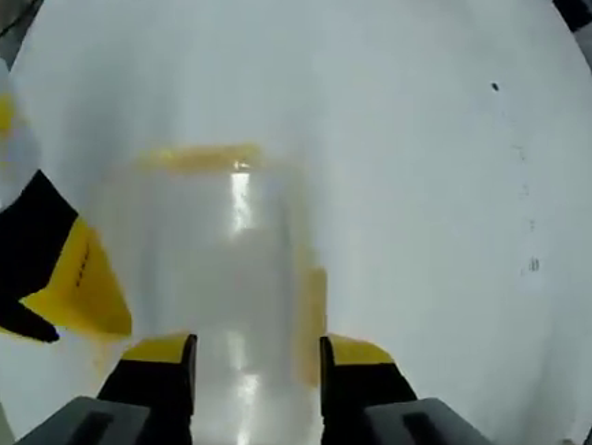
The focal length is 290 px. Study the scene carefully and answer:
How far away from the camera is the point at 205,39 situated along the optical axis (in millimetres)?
214

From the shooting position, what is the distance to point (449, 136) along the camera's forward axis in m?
0.24

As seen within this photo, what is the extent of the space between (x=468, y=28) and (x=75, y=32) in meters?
0.49

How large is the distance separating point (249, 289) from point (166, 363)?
121 mm

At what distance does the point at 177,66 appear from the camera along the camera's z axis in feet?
0.68

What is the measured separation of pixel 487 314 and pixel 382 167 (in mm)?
179

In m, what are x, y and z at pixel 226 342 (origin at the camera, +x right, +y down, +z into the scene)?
(-0.048, 0.088, 0.193)

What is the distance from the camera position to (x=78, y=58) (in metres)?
0.19

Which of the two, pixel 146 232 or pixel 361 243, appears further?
pixel 361 243

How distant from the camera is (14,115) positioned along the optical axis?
177mm

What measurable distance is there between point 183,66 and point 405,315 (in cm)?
27.7

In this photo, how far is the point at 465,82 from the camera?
0.25 m

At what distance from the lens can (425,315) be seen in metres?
0.22

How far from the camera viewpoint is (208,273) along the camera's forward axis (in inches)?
7.71

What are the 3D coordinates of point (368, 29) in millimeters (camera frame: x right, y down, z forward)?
(81, -192, 241)

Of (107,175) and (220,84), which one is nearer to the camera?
(107,175)

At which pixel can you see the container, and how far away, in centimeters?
(220, 274), 19.7 centimeters
